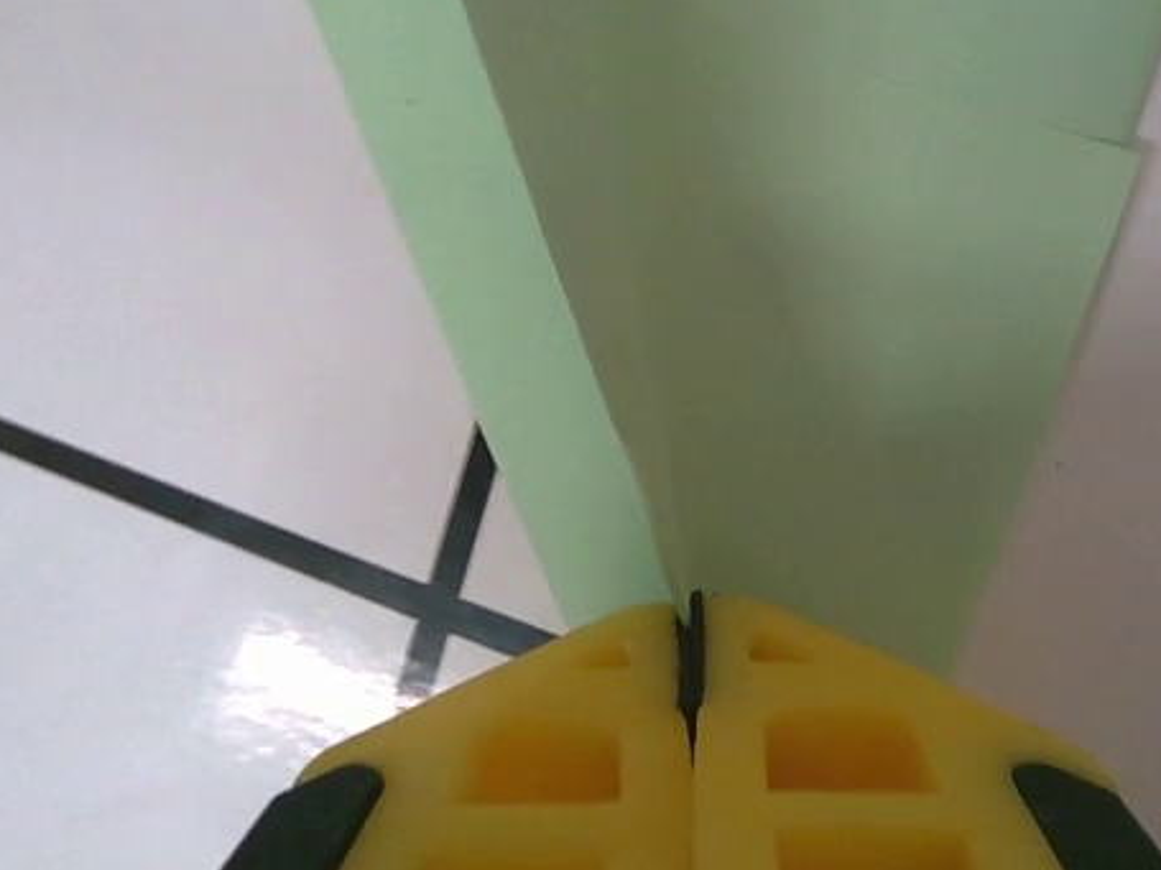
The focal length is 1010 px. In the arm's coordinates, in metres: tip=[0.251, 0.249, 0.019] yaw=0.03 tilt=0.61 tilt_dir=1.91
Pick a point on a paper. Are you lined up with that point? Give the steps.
Paper: at (825, 126)
Going straight down, the gripper lands at: (712, 636)
Offset right in the image ≈ 0.013 m
Offset up in the image ≈ 0.052 m
Image right, in the arm's axes = (cos(yaw), sin(yaw)) = (cos(0.03), sin(0.03)) = (1.000, 0.030)
Image up, in the arm's axes = (-sin(yaw), cos(yaw)) = (-0.030, 1.000)
Move = offset right × image right + offset up × image up = 0.013 × (1.000, 0.030) + 0.052 × (-0.030, 1.000) = (0.011, 0.052) m
Goal = tip + move = (0.251, 0.249) + (0.011, 0.052) = (0.262, 0.301) m
Distance to move = √(0.011² + 0.052²) = 0.053 m
Lined up (within 0.02 m)? 0.053 ≥ 0.02, so no
